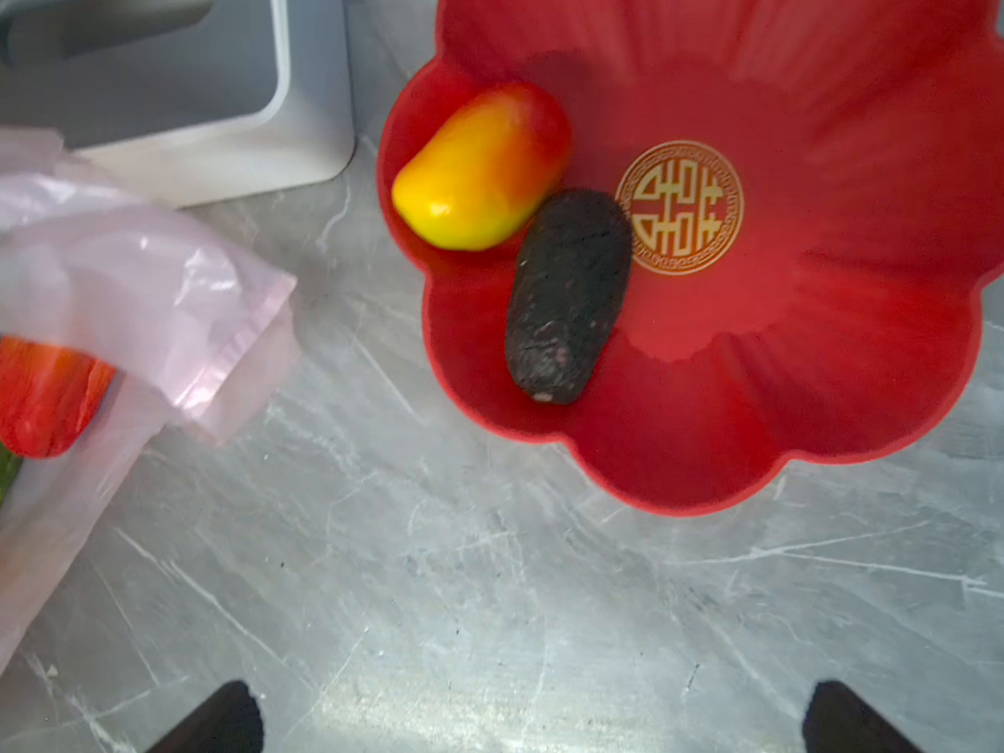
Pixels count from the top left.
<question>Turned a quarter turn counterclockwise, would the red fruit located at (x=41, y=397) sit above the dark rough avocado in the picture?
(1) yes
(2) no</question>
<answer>2</answer>
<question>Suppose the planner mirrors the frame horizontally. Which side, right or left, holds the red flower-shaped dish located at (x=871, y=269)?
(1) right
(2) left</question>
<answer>2</answer>
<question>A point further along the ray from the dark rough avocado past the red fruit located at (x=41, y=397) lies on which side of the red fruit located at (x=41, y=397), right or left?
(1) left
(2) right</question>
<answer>1</answer>
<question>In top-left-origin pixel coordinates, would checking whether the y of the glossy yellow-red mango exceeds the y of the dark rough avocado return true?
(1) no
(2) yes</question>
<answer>1</answer>
